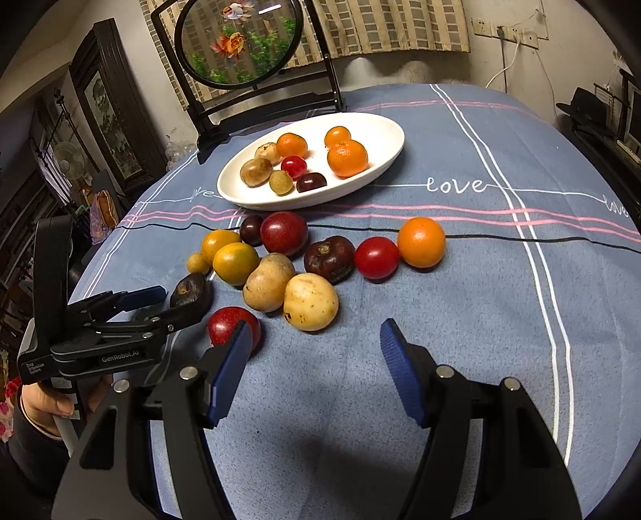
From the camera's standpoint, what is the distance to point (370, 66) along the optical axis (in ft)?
2.647

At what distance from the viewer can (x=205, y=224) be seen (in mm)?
305

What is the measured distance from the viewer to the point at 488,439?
0.049m

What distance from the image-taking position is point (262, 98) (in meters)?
1.040

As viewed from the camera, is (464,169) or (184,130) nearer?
(464,169)

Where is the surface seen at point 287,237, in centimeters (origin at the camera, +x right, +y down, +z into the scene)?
(-2.5, -2.0, 20.4)

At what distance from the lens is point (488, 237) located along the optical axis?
169 millimetres

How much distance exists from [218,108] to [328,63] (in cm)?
28.0

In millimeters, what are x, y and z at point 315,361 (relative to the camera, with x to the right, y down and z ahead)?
(-1, 66, 152)

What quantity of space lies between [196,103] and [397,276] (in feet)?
2.025

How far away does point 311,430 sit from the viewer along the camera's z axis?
0.399 feet

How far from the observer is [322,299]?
0.153m

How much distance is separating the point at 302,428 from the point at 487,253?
0.604 ft

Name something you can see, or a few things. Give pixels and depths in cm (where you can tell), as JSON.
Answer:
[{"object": "pale yellow fruit", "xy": [311, 302], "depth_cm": 15.2}, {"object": "black stand", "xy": [240, 44]}]

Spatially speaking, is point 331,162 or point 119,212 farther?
point 119,212

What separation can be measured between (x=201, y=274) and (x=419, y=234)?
195mm

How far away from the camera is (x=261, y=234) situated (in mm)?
211
